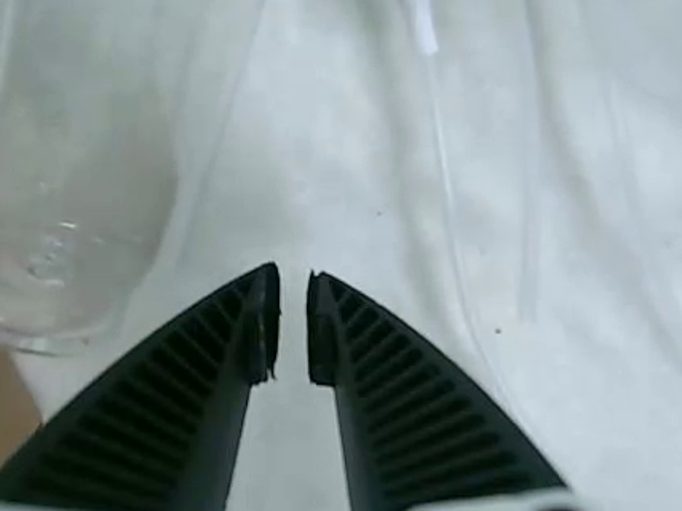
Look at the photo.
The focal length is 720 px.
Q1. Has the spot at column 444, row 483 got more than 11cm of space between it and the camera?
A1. no

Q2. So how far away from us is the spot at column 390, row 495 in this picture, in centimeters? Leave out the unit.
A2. 8.5

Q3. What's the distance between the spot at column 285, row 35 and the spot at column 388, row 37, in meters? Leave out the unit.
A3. 0.019

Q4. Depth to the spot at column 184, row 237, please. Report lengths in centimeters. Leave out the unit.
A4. 14.8

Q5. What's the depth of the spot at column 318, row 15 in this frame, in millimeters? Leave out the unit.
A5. 132

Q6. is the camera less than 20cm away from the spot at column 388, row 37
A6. yes

